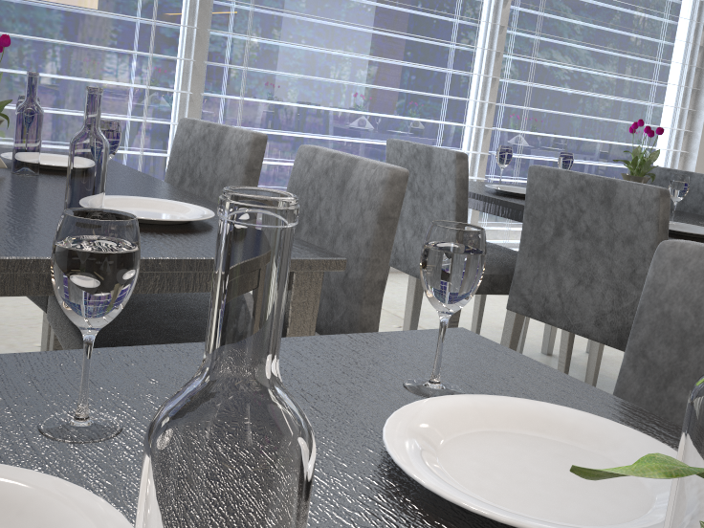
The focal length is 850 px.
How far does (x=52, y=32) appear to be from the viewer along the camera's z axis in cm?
337

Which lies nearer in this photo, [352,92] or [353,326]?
[353,326]

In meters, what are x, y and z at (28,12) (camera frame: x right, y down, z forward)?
(-1.29, -1.00, 3.30)

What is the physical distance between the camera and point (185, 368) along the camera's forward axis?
681 millimetres

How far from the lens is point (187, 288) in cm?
115

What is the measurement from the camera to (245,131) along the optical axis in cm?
191

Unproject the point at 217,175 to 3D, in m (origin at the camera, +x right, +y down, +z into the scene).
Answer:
(-0.31, -0.21, 1.95)

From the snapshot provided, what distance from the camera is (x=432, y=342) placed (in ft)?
2.78

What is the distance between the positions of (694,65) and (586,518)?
222 inches

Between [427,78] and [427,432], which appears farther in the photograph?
[427,78]

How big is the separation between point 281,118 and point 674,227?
2.25m

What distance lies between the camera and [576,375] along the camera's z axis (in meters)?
3.02

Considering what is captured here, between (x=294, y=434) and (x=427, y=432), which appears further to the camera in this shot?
(x=427, y=432)

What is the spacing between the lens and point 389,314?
3.53m

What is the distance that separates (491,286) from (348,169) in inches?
37.1

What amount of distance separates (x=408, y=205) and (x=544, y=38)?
2819 millimetres

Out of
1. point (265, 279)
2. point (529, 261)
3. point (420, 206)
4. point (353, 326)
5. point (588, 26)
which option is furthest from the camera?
point (588, 26)

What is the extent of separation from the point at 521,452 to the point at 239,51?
3474 mm

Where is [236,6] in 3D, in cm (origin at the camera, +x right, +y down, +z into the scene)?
(-52, -117, 377)

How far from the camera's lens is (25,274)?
1024mm

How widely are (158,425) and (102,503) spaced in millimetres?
208

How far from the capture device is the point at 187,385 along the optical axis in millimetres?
253

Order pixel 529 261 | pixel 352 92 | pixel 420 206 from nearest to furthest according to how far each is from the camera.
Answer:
pixel 529 261 < pixel 420 206 < pixel 352 92
